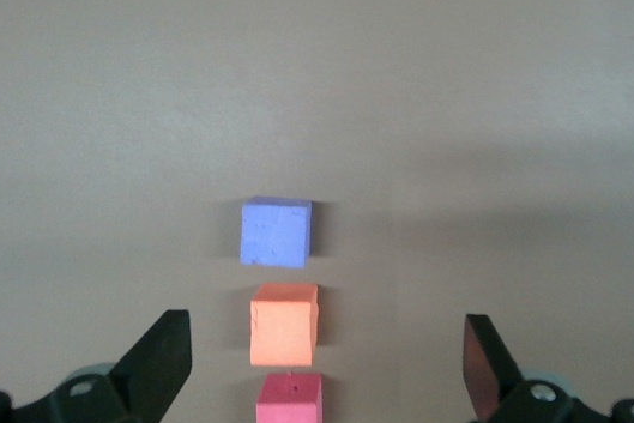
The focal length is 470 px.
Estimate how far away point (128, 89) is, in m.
0.492
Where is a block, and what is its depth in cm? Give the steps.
Position in the image: (283, 308)
Opposite edges: (284, 283), (284, 366)
Size in pixels = 366 - 283 = 83 px
Real size ≈ 8.2 cm
Distance from the camera = focal length * real size / size in pixels = 470 * 8.2 / 83 = 46.4 cm
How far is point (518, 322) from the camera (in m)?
0.509
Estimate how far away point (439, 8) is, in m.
0.491
